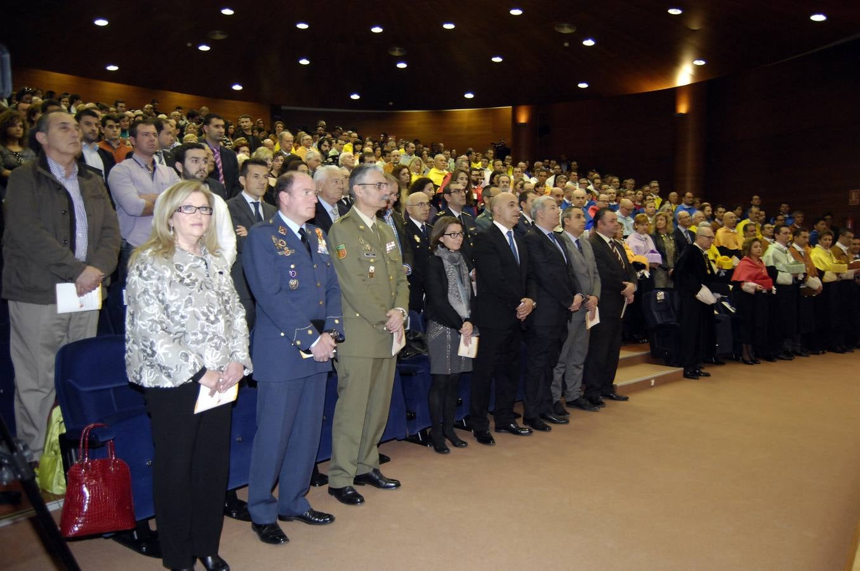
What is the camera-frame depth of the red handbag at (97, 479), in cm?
233.4
